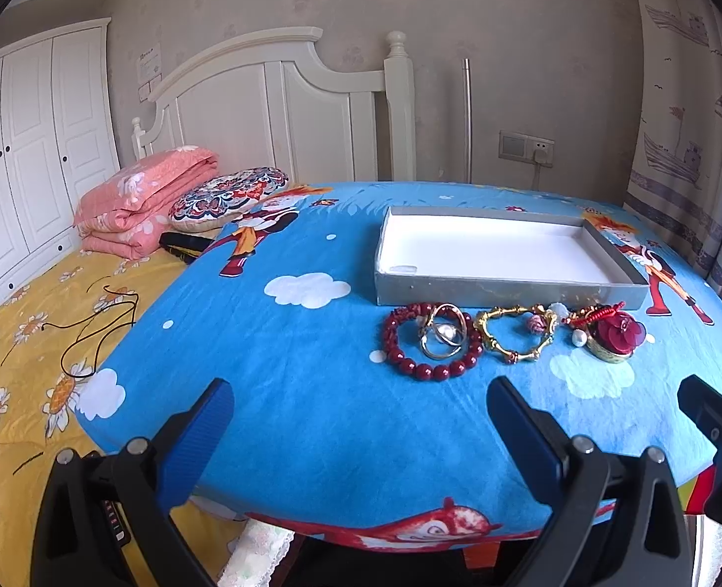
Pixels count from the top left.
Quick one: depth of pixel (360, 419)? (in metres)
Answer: 0.175 metres.
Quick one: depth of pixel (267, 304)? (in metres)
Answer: 0.280 metres.
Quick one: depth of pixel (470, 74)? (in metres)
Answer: 0.624 metres.
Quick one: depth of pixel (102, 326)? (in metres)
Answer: 0.507 metres.
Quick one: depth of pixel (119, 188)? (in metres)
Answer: 0.769 metres.
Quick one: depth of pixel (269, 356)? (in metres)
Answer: 0.224 metres.
